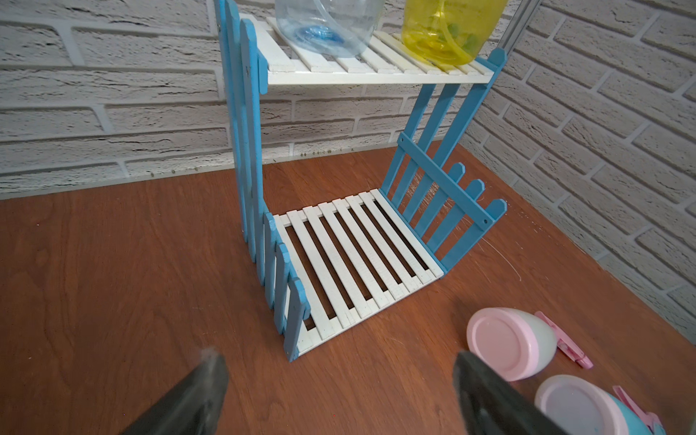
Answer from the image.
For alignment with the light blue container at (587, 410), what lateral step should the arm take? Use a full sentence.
The side-to-side move that centers the gripper on the light blue container at (587, 410) is 27.3 centimeters right.
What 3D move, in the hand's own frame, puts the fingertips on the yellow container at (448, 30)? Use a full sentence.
Using the gripper's own axes, the move from the fingertips to the yellow container at (448, 30) is 9.8 centimeters right, 13.6 centimeters up and 21.4 centimeters forward.
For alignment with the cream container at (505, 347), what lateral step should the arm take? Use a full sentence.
The side-to-side move that centers the gripper on the cream container at (505, 347) is 20.9 centimeters right.
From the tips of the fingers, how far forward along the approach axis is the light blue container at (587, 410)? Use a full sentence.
The forward distance from the fingertips along the approach axis to the light blue container at (587, 410) is 9.2 centimeters.
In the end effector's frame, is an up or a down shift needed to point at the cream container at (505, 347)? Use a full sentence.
To aim directly at the cream container at (505, 347), the end effector must shift, in its own frame, down.
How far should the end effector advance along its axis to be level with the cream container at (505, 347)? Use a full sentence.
The remaining forward travel before the fingers are even with the cream container at (505, 347) is 15.0 centimeters.
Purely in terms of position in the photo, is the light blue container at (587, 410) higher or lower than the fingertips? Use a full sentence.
In the photo, the light blue container at (587, 410) appears lower than the fingertips.
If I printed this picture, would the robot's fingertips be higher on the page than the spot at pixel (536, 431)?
Yes.
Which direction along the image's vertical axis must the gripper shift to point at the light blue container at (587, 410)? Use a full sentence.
The gripper, to aim squarely at the light blue container at (587, 410), must move in the image down.
